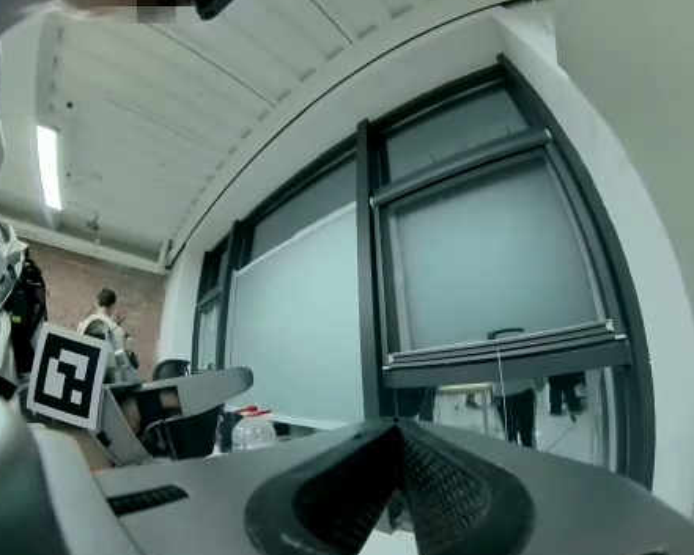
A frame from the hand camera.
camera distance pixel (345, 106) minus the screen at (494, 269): 58 cm
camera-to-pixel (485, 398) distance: 67 cm
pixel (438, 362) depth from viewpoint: 75 cm
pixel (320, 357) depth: 121 cm
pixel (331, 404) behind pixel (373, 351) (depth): 19 cm
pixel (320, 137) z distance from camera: 157 cm
